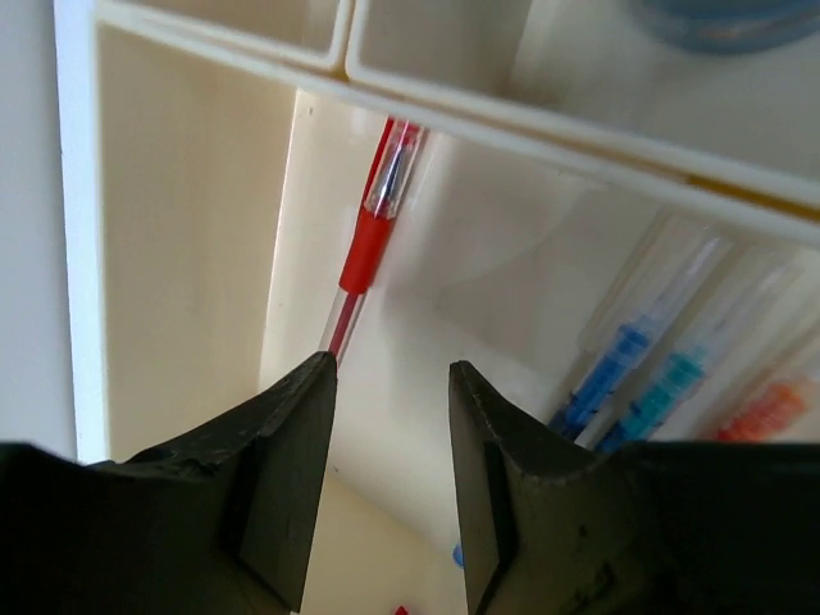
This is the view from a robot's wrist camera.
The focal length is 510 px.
the red pen seen at [397, 150] along-axis offset from fingertips: 0.06 metres
